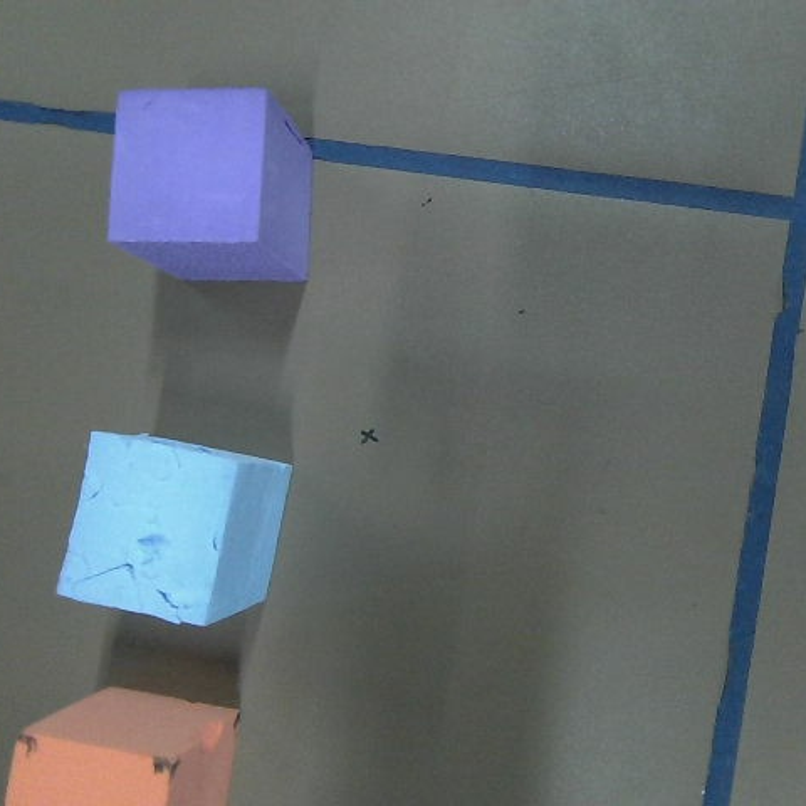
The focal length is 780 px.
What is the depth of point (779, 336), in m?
0.323
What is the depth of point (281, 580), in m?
0.336
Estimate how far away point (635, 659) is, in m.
0.317
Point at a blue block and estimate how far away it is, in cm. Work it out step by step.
Pixel: (178, 519)
Edge pixels: (77, 510), (274, 552)
Span in the image = sqrt((274 - 77)^2 + (552 - 510)^2) = 201 px
Real span: about 7.9 cm
Distance from the camera = focal length * real span / span in the image = 780 * 7.9 / 201 = 30.7 cm
